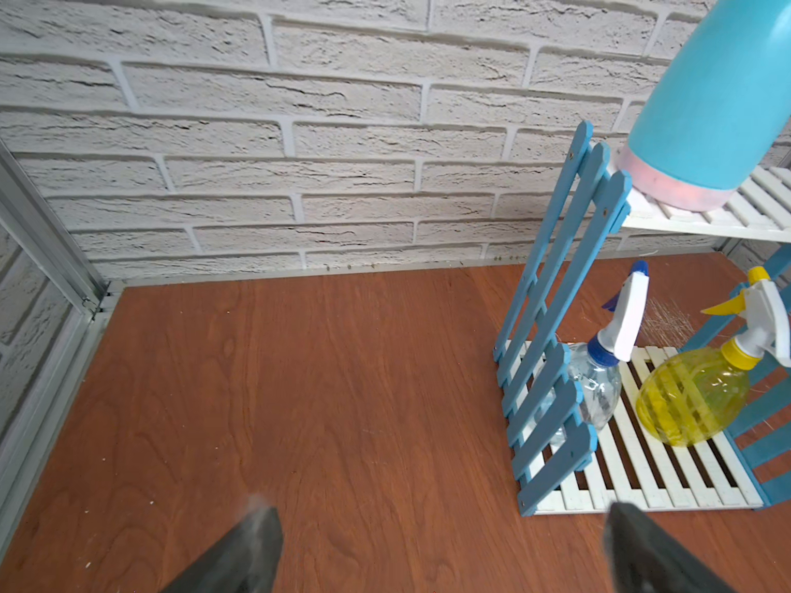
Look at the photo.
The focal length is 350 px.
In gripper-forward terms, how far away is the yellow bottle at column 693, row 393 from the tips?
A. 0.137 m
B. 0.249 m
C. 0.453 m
B

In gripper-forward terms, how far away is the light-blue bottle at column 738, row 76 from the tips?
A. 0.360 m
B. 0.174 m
B

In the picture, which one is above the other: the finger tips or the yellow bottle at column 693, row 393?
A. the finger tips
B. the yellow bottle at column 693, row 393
B

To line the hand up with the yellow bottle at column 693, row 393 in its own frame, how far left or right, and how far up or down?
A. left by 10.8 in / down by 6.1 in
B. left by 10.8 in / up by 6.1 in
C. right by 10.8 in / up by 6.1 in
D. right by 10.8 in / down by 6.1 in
D

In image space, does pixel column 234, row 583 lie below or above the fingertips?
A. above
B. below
B

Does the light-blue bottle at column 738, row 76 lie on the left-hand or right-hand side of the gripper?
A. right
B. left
A

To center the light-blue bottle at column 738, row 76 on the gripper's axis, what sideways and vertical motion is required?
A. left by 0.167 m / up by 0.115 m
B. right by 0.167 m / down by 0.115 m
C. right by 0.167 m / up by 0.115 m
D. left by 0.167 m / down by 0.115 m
C

